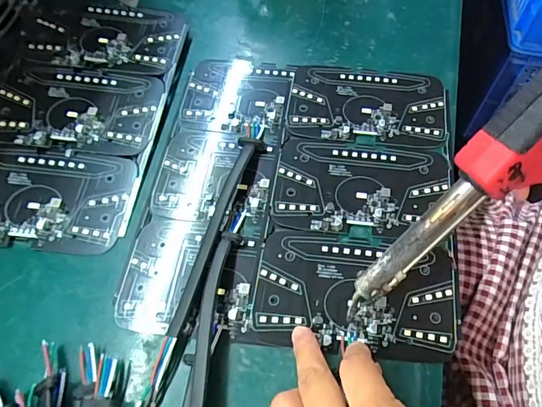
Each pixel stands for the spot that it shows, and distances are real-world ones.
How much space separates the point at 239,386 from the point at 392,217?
0.149m

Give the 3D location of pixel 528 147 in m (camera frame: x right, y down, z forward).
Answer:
(0.125, -0.027, 0.194)

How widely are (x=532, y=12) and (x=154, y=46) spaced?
676mm

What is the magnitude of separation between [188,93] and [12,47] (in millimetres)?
159

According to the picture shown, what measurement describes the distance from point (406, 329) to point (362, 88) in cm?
20.0

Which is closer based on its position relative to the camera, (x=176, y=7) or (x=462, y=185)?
(x=462, y=185)

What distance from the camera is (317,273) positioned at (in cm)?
28.8

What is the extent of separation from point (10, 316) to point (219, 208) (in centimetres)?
14.8

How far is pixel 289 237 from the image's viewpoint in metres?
0.301

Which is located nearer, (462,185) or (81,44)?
(462,185)

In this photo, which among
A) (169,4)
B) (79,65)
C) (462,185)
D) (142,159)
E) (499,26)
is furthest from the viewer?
(499,26)

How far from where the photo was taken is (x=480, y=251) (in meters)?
0.372

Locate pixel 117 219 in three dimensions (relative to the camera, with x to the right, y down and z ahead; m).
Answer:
(-0.108, 0.011, 0.321)

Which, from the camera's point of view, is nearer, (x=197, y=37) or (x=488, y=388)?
(x=488, y=388)

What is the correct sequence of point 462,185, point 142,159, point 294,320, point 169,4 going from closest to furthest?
point 462,185 < point 294,320 < point 142,159 < point 169,4

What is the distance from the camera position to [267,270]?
0.291 meters

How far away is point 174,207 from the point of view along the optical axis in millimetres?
323

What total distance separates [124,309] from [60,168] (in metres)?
0.124

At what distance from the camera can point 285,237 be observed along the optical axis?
11.86 inches

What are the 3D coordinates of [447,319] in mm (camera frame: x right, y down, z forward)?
(113, 74, 265)

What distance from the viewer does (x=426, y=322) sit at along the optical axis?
26.6cm

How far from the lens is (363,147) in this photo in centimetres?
32.9

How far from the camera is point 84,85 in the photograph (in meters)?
0.370
